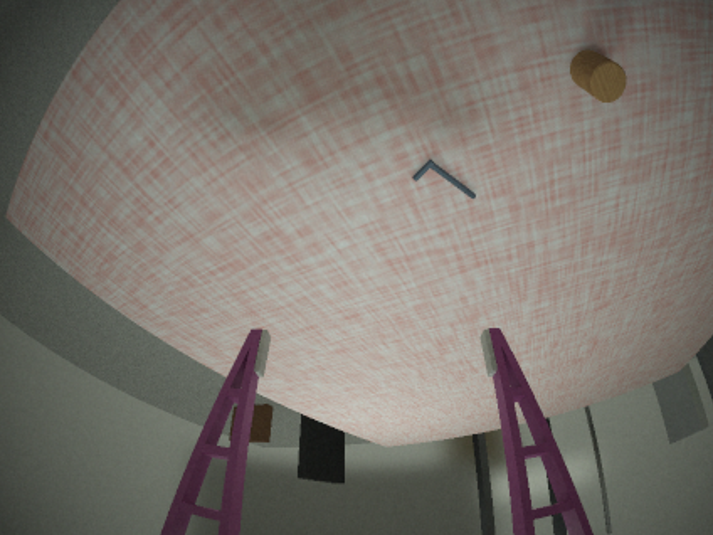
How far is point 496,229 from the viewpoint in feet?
0.956

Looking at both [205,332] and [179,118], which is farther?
[205,332]

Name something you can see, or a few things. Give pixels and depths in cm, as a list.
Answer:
- hex key [446,175]: 24.5 cm
- cylinder [597,76]: 14.3 cm

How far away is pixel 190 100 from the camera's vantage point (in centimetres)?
20.1

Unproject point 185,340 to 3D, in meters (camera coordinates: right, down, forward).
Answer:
(-0.284, 0.117, 0.482)

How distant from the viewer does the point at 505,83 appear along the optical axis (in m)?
0.187

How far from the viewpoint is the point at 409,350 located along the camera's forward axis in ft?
1.575

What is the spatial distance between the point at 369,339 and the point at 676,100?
464 mm

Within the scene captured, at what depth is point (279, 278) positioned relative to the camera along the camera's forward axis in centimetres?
35.5

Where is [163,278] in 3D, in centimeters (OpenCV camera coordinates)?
(-24.0, 1.1, 36.0)

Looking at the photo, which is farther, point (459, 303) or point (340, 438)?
point (340, 438)

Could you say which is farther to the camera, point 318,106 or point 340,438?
point 340,438

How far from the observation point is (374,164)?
0.246 m

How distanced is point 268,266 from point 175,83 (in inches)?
8.11

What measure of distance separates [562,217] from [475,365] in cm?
33.8

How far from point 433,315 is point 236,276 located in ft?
0.802

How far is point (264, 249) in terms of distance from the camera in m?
0.321

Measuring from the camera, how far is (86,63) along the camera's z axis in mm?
160
